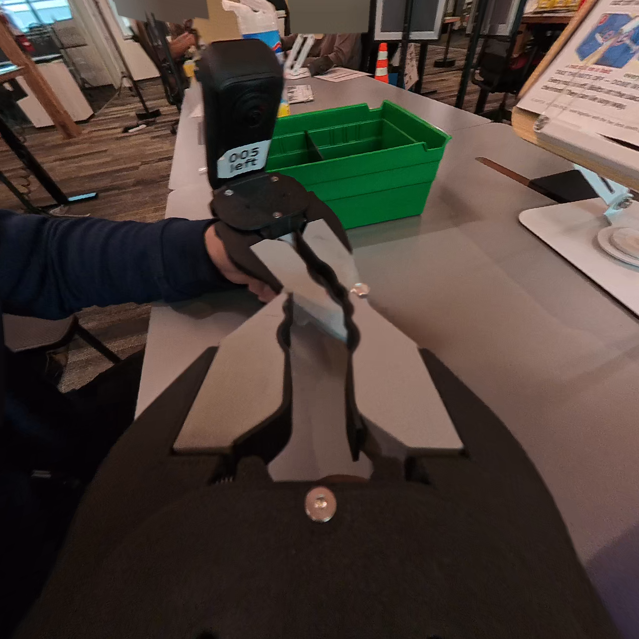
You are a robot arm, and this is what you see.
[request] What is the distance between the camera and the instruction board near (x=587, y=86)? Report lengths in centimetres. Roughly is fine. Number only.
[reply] 25
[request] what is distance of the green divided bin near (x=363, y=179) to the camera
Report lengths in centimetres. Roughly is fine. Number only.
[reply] 33
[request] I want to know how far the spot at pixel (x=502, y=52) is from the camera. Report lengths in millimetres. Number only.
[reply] 2041
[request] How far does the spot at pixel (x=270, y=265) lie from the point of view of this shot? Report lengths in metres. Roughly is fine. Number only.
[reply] 0.18
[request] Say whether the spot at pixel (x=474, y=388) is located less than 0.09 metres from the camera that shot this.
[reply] no
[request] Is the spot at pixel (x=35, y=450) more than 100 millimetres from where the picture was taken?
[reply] yes
